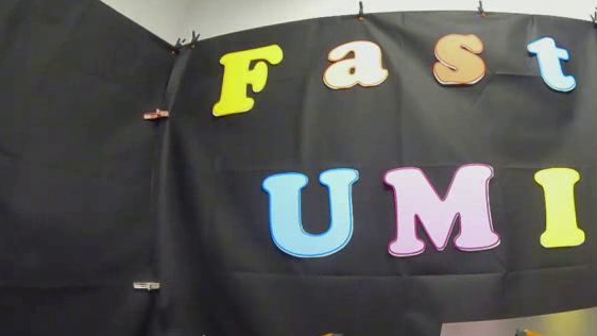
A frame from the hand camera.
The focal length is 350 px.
Query: Does the gap between the lens and point <430, 94> exceed 28 inches?
A) Yes
B) No
Result: A
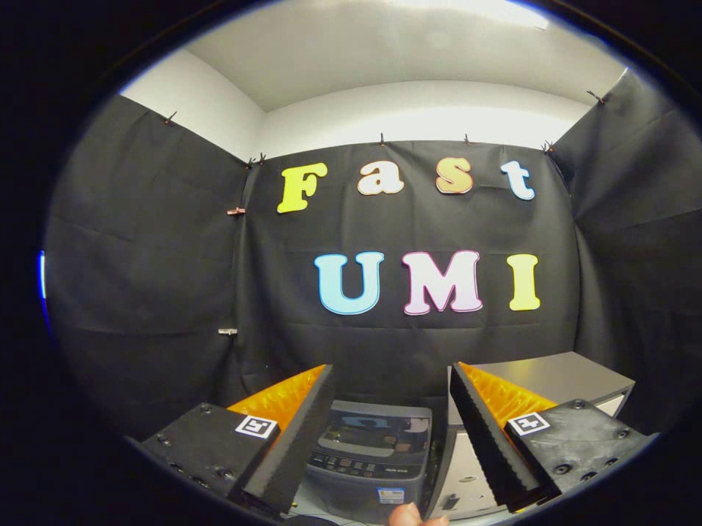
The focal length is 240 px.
Query: Does the gap between the lens and point <236, 347> exceed 90 inches?
A) No
B) Yes
Result: A
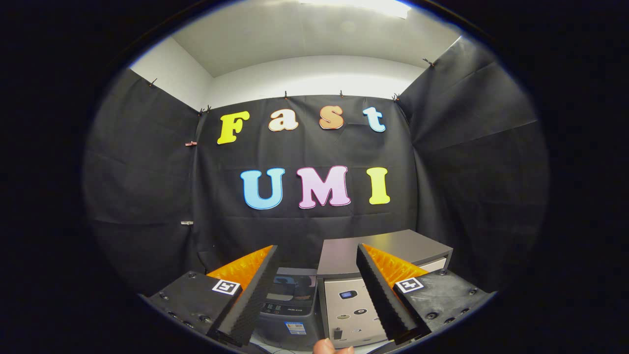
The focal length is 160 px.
Query: Does the gap between the lens and point <303, 111> exceed 70 inches?
A) No
B) Yes
Result: A
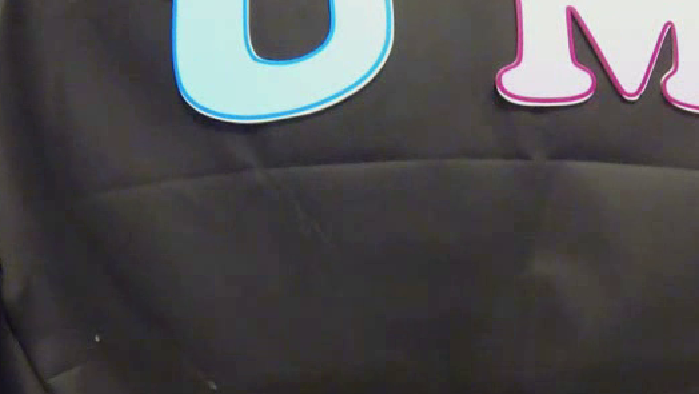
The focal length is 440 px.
Query: Does the gap between the lens and point <343, 127> exceed 40 inches?
A) No
B) Yes
Result: A
